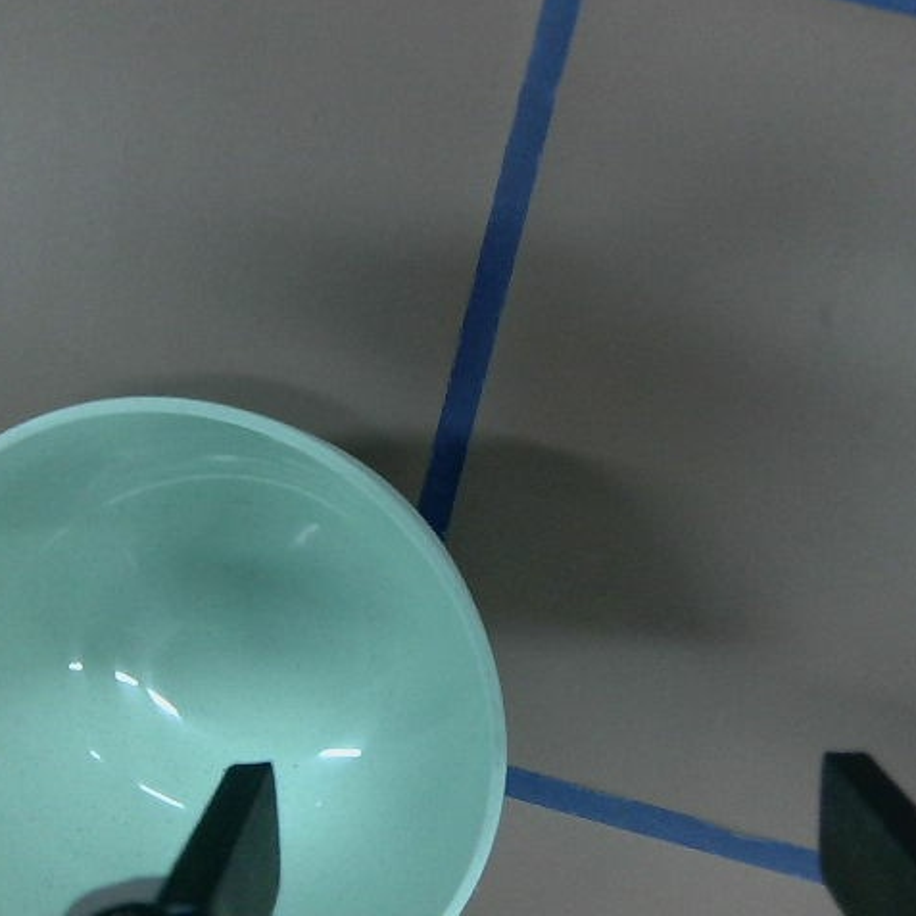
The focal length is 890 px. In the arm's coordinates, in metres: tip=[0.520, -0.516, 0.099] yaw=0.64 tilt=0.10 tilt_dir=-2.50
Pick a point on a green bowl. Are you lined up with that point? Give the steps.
Green bowl: pixel (171, 667)
Where the gripper would land: (554, 622)
Gap right in the picture ≈ -0.109 m
Gap up in the picture ≈ -0.011 m
Picture right, in the arm's axes = (cos(yaw), sin(yaw)) = (cos(0.64), sin(0.64)) = (0.802, 0.597)
Picture up, in the arm's axes = (-sin(yaw), cos(yaw)) = (-0.597, 0.802)
Move = gap right × picture right + gap up × picture up = -0.109 × (0.802, 0.597) + (-0.011) × (-0.597, 0.802) = (-0.081, -0.074) m
Target = tip + move = (0.520, -0.516) + (-0.081, -0.074) = (0.439, -0.590) m
Distance to move = √((-0.081)² + (-0.074)²) = 0.110 m
Lined up (within 0.02 m)? 0.110 ≥ 0.02, so no
